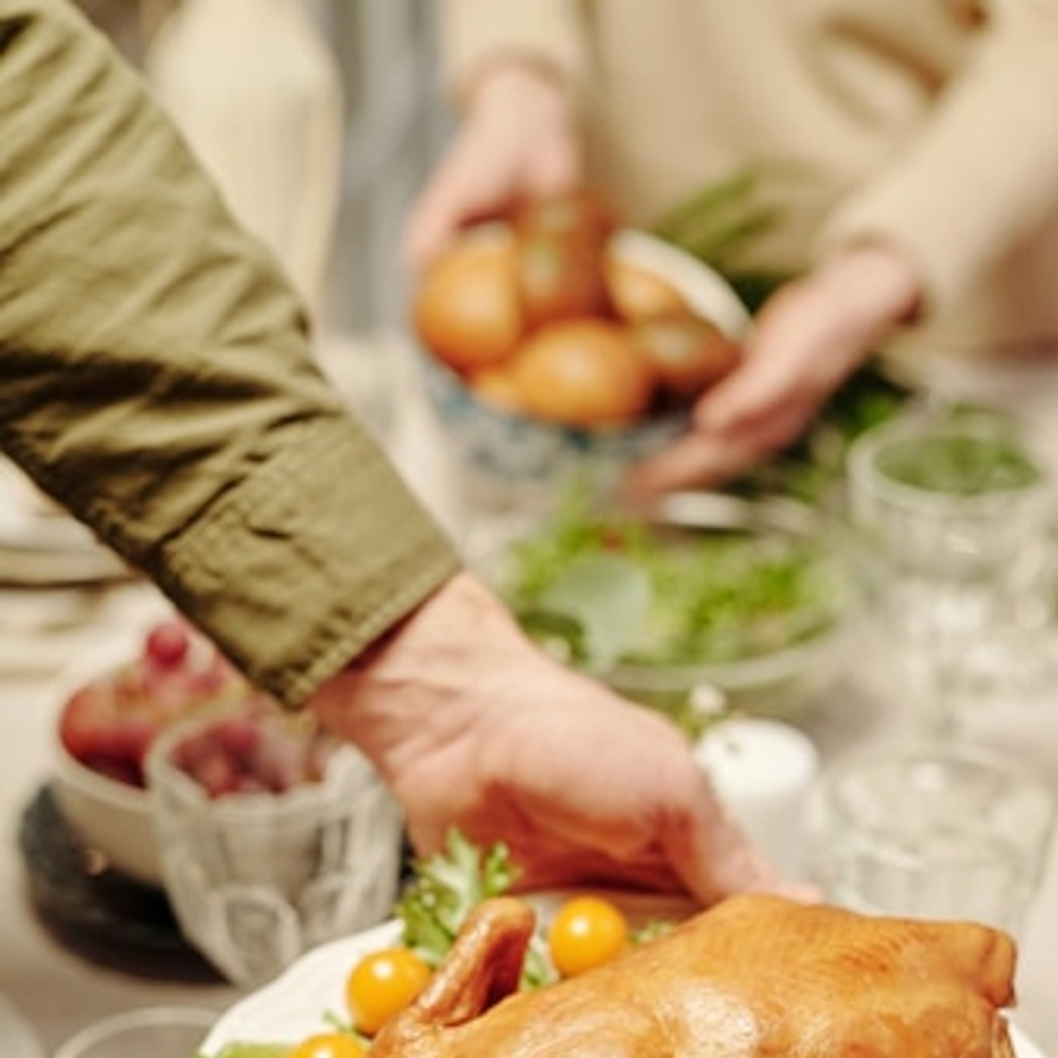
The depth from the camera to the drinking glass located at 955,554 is 1.49 m.
